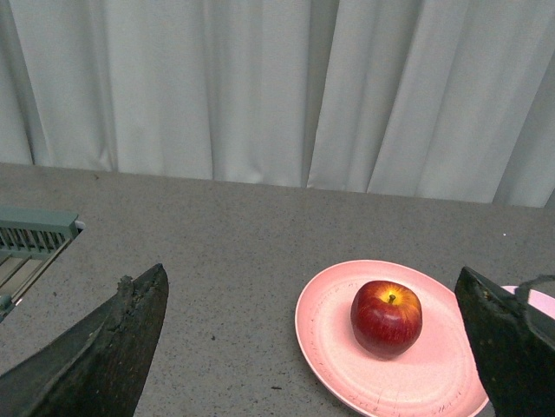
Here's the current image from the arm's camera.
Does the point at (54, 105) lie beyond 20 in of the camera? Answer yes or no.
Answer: Yes
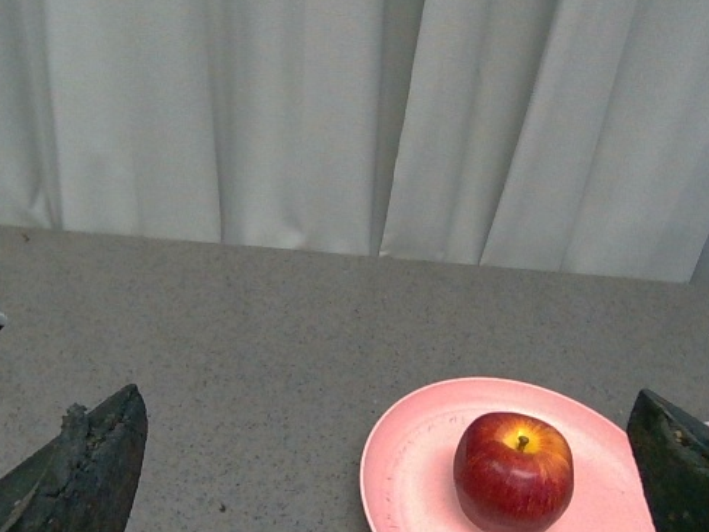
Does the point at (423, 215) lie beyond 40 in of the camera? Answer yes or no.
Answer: No
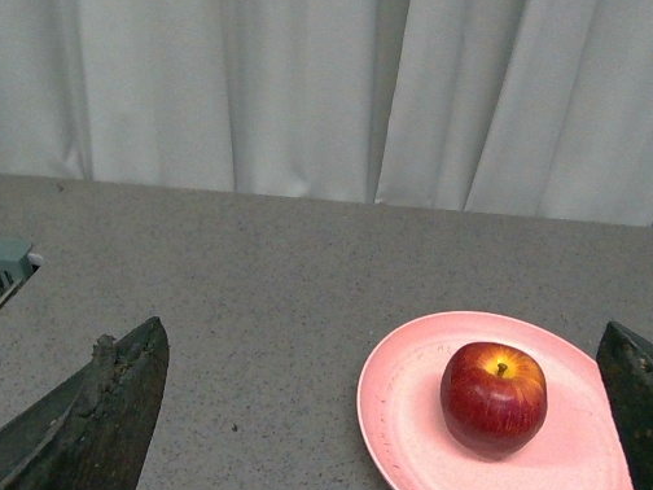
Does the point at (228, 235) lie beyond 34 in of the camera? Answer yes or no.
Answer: No
